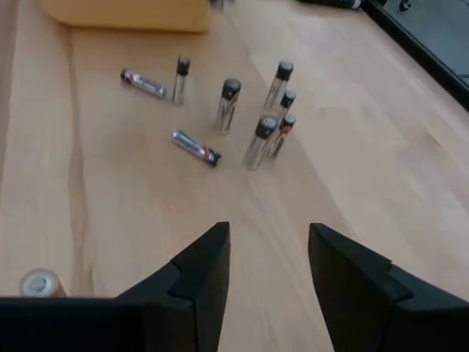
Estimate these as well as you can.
Getting the TCP in line with the black-and-copper cylindrical battery at (232, 87) takes 0.02 m left and 0.04 m up.
In the pointing direction, the distance still to close between the jaws and the black-and-copper cylindrical battery at (232, 87) is 0.16 m.
